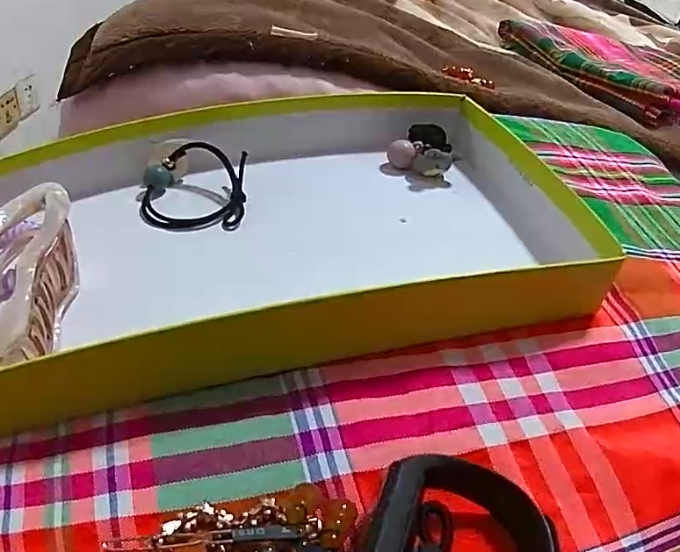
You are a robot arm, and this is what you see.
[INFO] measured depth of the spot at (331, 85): 43.2 centimetres
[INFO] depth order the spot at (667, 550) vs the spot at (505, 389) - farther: The spot at (505, 389)
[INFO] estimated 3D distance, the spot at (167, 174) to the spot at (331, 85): 22.0 centimetres
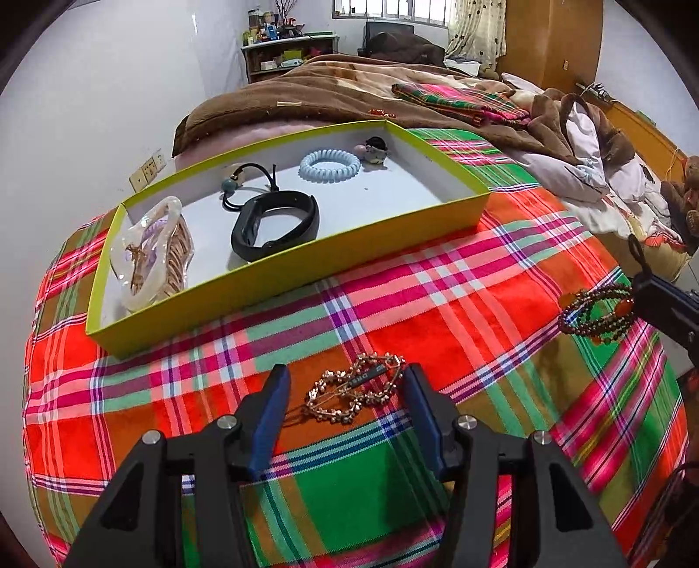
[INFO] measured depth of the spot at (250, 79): 151.2 centimetres
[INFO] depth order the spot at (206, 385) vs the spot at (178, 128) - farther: The spot at (178, 128)
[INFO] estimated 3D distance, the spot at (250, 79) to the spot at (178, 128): 192.0 centimetres
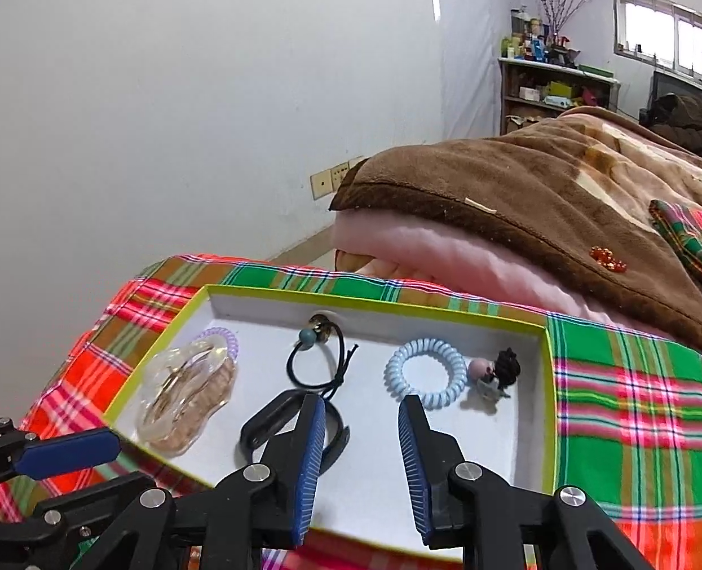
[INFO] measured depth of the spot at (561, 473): 15.2 centimetres
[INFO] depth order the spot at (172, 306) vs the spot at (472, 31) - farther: The spot at (472, 31)
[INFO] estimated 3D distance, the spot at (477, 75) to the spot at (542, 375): 192.6 centimetres
